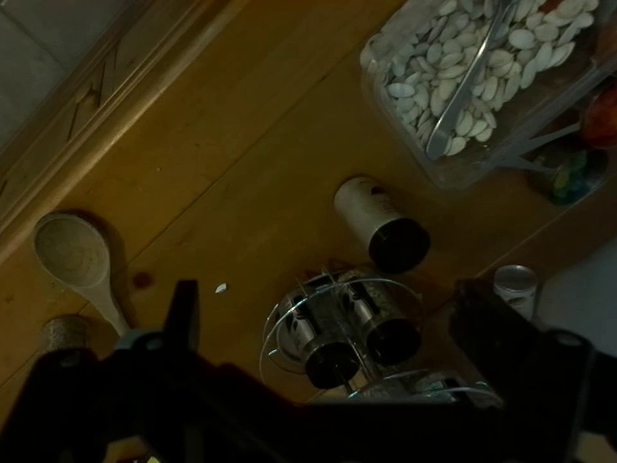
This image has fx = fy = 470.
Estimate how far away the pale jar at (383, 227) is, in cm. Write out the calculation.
Physical span: about 9.6 cm
Edge pixels: (346, 180), (415, 266)
Apparent span = sqrt((415 - 346)^2 + (266 - 180)^2) = 110 px
Depth = focal length * physical span / apparent span = 470 * 9.6 / 110 = 41.0 cm
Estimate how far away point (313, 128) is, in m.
0.385
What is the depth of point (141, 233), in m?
0.404
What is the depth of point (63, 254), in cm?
38.9
